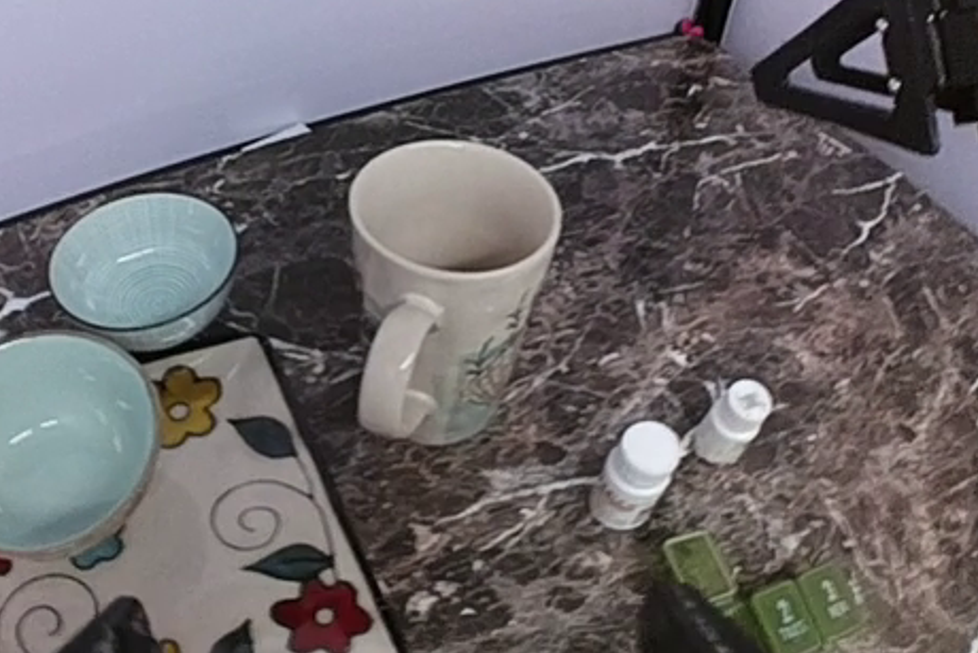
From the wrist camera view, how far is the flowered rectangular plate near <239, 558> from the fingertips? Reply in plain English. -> I'd put it at 0.255 m.
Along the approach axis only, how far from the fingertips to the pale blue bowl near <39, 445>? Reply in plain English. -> 0.193 m more.
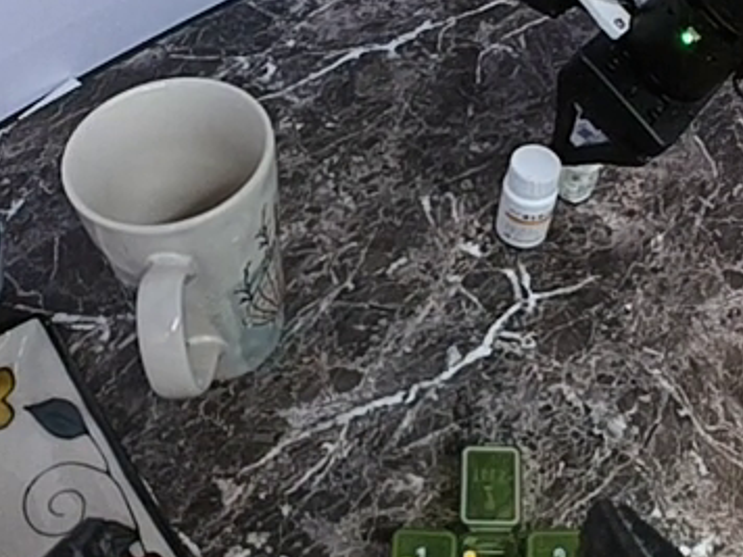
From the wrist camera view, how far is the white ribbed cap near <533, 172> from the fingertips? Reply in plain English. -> I'd put it at 0.316 m.
